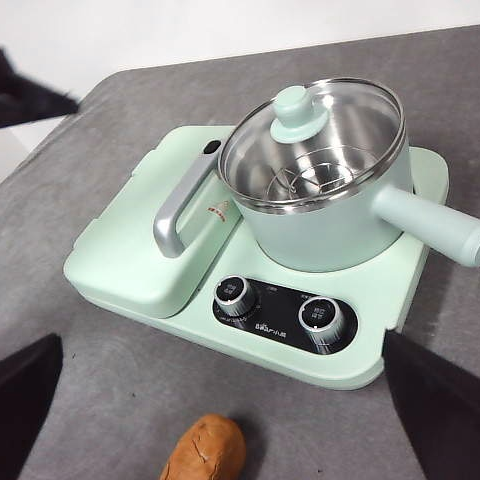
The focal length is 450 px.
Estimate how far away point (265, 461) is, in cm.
36.8
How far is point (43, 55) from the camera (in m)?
1.17
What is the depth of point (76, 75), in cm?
117.1
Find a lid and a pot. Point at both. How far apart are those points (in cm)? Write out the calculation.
Lid: at (326, 137), depth ≈ 39.1 cm
Pot: at (315, 164), depth ≈ 39.4 cm
Gap in the image plane ≈ 2.4 cm
Depth gap = 39.4 − 39.1 = 0.3 cm
Total distance = √(gap in the image plane² + depth gap²) = √(2.4² + 0.3²) = 2.4 cm
